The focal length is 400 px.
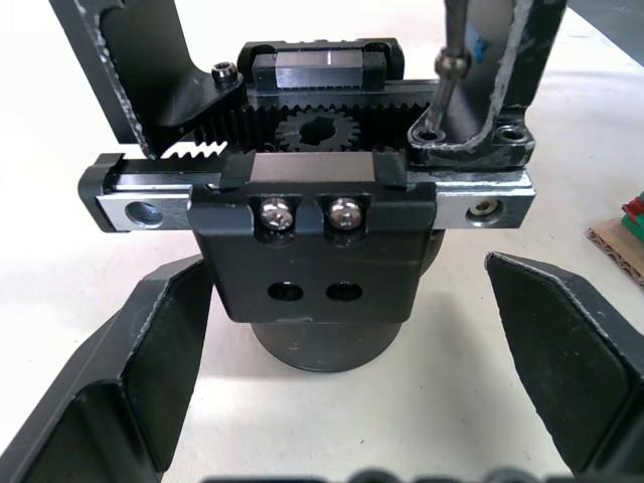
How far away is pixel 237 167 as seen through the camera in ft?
0.208

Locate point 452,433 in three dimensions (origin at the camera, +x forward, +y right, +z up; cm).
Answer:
(9.6, 3.1, -4.7)

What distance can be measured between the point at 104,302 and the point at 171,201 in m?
0.073

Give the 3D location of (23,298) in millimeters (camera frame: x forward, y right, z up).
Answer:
(124, -95, -19)

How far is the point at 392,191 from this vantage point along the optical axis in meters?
0.058

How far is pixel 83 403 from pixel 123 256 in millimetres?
87

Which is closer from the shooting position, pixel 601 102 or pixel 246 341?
pixel 246 341

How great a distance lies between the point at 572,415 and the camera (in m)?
0.068

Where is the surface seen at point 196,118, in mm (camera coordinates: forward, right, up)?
(74, -24, 23)

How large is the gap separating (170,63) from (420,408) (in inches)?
3.76

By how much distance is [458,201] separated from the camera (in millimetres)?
65

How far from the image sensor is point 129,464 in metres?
0.061

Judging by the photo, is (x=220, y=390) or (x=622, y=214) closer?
(x=220, y=390)

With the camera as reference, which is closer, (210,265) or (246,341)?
(210,265)

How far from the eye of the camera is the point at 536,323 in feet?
0.260

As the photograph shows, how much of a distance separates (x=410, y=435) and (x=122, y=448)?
65 mm

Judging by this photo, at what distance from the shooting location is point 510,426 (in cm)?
9.6

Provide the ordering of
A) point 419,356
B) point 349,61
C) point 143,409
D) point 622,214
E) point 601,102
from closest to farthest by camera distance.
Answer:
1. point 143,409
2. point 349,61
3. point 419,356
4. point 622,214
5. point 601,102

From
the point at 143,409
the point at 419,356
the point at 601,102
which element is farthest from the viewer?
the point at 601,102

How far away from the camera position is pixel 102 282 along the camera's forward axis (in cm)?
12.7

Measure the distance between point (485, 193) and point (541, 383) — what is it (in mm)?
41

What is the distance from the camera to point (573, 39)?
244mm

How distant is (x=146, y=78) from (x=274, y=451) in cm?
8.5
